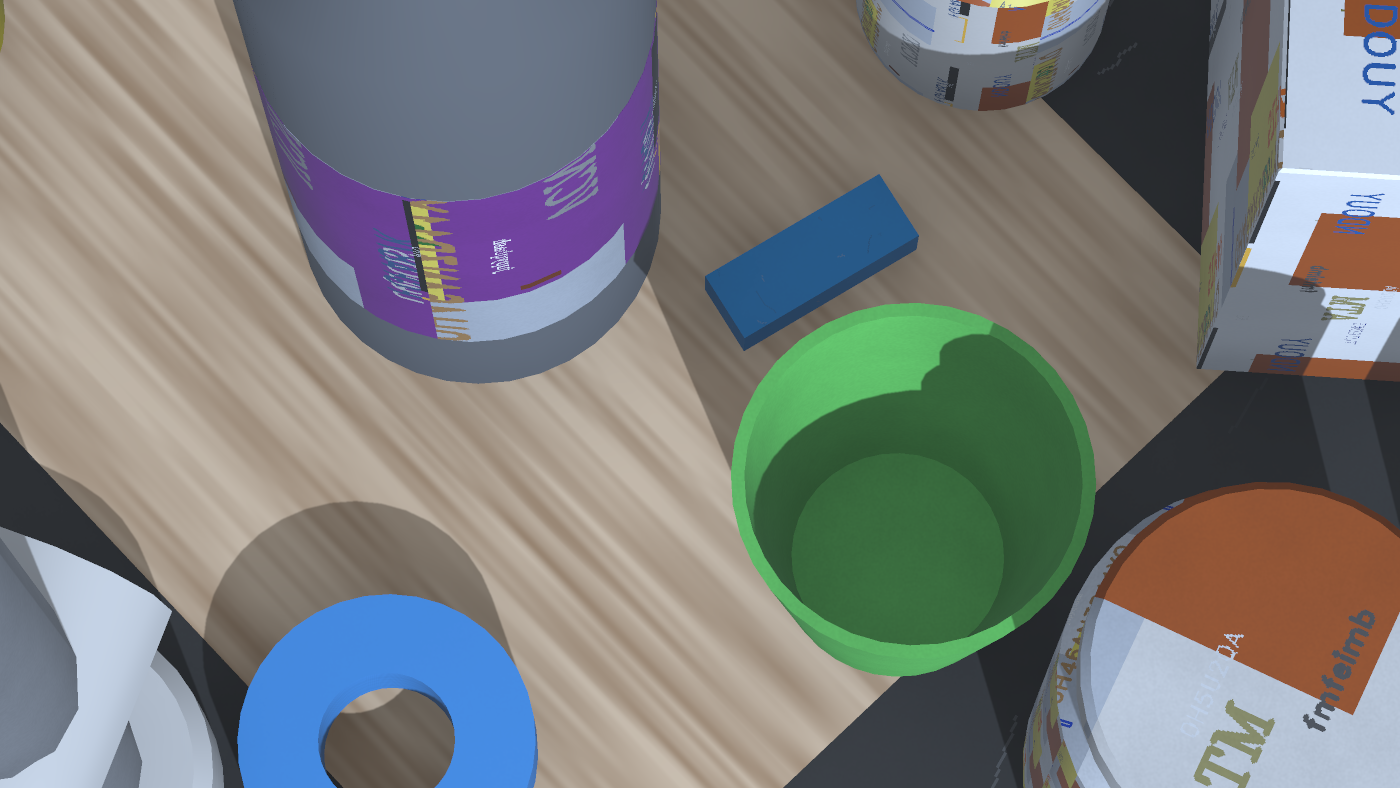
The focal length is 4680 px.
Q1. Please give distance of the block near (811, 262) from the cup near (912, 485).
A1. Around 59 mm.

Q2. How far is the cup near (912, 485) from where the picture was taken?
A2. Roughly 1124 mm.

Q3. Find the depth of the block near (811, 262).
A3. The camera is 1129 mm from the block near (811, 262).

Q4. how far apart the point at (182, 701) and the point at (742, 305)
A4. Somewhere around 165 mm.

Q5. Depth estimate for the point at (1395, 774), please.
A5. That's 978 mm.

